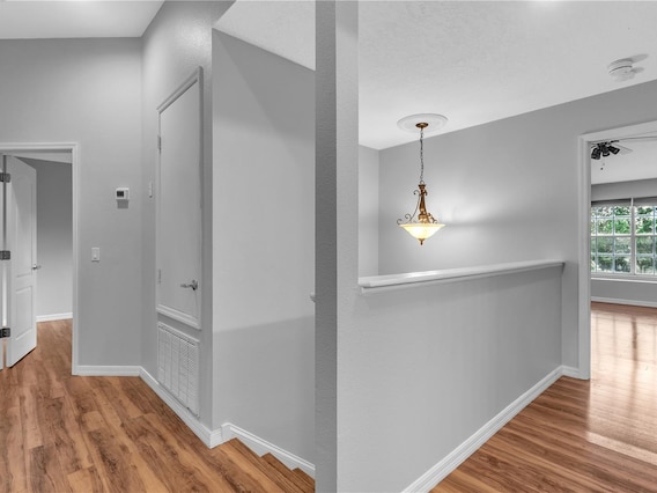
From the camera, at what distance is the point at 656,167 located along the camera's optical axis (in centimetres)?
584

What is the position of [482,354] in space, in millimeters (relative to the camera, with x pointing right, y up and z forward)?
(891, -623, 2094)

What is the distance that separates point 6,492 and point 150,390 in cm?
120

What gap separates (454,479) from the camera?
1.81m

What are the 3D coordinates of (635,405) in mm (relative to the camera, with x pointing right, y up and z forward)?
(2227, -1152, 2596)

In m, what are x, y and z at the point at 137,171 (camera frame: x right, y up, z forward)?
(-1.67, 0.65, 3.29)

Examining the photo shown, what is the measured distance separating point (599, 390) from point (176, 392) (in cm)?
322

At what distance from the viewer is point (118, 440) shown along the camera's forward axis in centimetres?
216

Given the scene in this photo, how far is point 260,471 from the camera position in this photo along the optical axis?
1.89 metres

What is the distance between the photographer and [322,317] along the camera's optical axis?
4.54 feet

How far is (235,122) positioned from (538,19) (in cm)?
191

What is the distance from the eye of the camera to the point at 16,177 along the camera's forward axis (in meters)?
3.59

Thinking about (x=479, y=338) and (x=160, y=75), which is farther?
(x=160, y=75)

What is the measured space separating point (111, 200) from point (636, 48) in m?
4.16

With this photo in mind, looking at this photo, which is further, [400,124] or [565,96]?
[400,124]

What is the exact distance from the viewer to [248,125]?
2348 millimetres

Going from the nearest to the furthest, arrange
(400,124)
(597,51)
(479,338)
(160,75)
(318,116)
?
(318,116) < (479,338) < (597,51) < (160,75) < (400,124)

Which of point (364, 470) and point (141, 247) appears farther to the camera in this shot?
point (141, 247)

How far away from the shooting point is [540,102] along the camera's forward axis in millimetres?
3298

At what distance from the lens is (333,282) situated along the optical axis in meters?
1.33

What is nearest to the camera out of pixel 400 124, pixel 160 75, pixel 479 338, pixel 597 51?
pixel 479 338

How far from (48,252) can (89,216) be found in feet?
9.88

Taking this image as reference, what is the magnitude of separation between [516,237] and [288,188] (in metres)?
2.43
